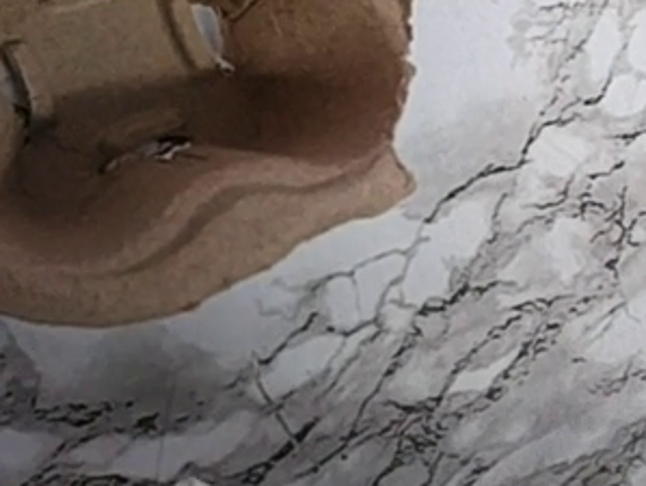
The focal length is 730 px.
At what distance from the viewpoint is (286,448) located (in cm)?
15.5

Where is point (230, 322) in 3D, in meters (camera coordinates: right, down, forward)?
(-0.020, 0.017, 0.154)

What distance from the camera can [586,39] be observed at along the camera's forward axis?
0.206 metres

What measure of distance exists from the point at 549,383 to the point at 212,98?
0.367 ft

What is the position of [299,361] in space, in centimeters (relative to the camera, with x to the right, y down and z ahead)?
(-0.5, 2.6, 15.8)

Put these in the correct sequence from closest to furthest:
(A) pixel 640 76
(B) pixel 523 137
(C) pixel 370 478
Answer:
(C) pixel 370 478
(B) pixel 523 137
(A) pixel 640 76

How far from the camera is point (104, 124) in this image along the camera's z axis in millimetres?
145

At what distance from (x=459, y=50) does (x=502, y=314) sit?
0.069 m

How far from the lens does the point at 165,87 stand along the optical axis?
0.151 m

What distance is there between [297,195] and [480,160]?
0.084 meters

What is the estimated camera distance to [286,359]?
0.157 meters

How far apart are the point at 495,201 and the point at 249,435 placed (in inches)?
3.36

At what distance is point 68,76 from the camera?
143 mm

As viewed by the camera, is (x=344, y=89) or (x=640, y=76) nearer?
(x=344, y=89)

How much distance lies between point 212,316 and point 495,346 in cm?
7.3

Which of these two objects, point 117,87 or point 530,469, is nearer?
point 117,87

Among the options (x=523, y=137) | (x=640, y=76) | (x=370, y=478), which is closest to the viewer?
(x=370, y=478)

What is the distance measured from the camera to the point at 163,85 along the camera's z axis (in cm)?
15.1

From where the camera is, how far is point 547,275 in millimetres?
188

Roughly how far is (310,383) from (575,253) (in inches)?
3.33

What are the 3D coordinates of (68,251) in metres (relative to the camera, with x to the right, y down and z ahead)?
(-0.039, 0.001, 0.107)

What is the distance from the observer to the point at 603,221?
7.82 inches
